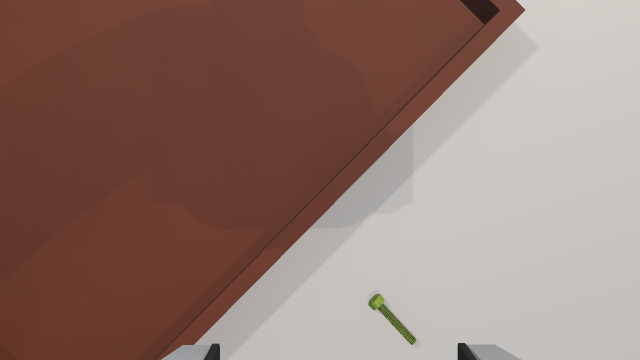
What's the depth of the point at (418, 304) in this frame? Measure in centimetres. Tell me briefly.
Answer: The point at (418, 304) lies at roughly 22.0 centimetres from the camera.
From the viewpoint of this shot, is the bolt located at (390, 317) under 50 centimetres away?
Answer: Yes.
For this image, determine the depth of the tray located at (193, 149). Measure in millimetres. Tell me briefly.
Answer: The distance from the camera to the tray located at (193, 149) is 217 millimetres.
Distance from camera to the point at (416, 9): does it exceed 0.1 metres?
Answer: Yes.
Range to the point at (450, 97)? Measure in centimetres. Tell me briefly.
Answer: The distance between the lens and the point at (450, 97) is 21.4 centimetres.
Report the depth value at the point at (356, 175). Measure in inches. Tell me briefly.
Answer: The point at (356, 175) lies at roughly 7.7 inches from the camera.
